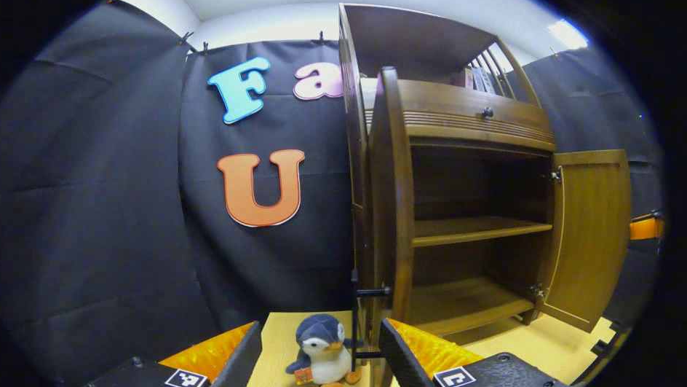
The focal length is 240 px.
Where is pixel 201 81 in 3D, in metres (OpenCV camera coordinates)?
(-0.552, -0.549, 0.721)

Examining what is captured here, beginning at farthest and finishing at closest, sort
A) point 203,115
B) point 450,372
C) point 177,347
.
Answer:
1. point 203,115
2. point 177,347
3. point 450,372

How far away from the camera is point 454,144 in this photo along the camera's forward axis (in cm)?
41.4

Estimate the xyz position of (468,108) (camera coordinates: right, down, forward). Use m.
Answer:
(0.265, -0.213, 0.416)

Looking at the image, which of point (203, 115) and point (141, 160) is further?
point (203, 115)

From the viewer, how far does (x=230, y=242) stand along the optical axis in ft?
2.424

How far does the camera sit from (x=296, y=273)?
0.783m

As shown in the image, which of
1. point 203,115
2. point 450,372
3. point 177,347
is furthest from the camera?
point 203,115

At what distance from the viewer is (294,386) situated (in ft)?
1.064

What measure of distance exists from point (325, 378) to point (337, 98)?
98.1 centimetres

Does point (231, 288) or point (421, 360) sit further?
point (231, 288)

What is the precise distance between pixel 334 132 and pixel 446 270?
0.696m

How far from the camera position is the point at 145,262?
420 mm

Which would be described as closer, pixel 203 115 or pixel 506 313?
pixel 506 313

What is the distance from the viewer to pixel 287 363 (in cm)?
41.0

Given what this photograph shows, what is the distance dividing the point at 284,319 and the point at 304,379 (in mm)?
370

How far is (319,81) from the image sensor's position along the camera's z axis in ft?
2.728

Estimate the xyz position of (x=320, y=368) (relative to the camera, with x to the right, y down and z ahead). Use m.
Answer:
(-0.037, 0.380, 0.328)

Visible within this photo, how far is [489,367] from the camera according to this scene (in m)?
0.055

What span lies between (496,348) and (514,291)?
248mm

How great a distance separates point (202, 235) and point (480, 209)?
1025mm

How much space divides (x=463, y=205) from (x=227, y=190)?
0.831m

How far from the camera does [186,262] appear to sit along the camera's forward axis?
1.918ft
